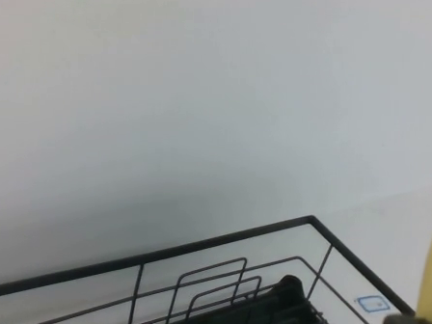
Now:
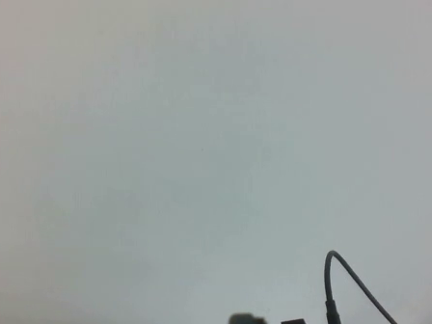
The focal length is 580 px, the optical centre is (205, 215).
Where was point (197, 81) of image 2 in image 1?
out of view
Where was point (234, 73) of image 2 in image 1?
out of view
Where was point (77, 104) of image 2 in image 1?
out of view
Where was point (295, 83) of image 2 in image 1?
out of view
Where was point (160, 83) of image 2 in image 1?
out of view
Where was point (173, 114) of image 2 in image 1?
out of view
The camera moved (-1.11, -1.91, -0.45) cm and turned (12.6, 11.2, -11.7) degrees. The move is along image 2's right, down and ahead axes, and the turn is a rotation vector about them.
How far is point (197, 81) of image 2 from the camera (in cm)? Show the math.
Same point in image 1: out of view, so can't triangulate
Estimated depth ~ 45.3 cm
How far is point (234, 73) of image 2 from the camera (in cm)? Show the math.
Same point in image 1: out of view, so can't triangulate
Estimated depth ~ 46.3 cm
